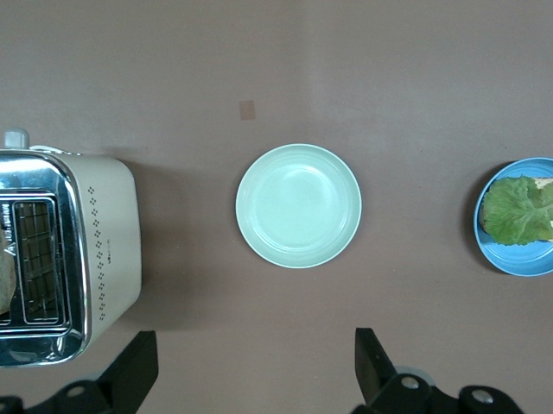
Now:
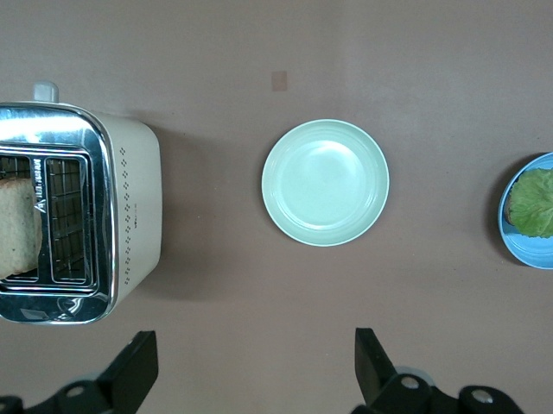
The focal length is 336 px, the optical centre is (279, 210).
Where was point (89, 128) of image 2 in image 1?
[55, 172]
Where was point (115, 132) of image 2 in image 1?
[83, 172]
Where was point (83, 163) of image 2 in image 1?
[50, 205]
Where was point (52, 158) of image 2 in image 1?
[20, 202]
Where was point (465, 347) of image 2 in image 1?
[455, 360]
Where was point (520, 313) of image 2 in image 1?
[508, 322]
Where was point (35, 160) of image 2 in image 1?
[4, 205]
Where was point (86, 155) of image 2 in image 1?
[53, 197]
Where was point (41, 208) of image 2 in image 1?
[11, 251]
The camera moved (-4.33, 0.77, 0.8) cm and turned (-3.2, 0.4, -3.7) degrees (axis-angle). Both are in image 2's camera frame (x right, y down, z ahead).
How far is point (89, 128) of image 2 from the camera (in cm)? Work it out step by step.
Match in image 1: (55, 172)
Lens distortion: small
Without the rotation = (55, 172) rotated by (3.2, -0.4, 3.7) degrees = (53, 138)
Disparity in x = 53 - 89 = -36 px
Pixels from centre = 53 - 279 = -226 px
Depth = (focal length · move right - pixels from centre · move ahead) / disparity = (336 · (-4.33) - (-226) · 0.8) / (-36) = (-1454.88 - (-180.8)) / (-36) = -1274.08 / (-36) = 35.4 cm
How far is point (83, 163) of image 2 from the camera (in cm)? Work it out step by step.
Match in image 1: (50, 205)
Lens distortion: small
Without the rotation = (50, 205) rotated by (3.2, -0.4, 3.7) degrees = (47, 171)
Disparity in x = 47 - 83 = -36 px
Pixels from centre = 47 - 279 = -232 px
Depth = (focal length · move right - pixels from centre · move ahead) / disparity = (336 · (-4.33) - (-232) · 0.8) / (-36) = (-1454.88 - (-185.6)) / (-36) = -1269.28 / (-36) = 35.3 cm
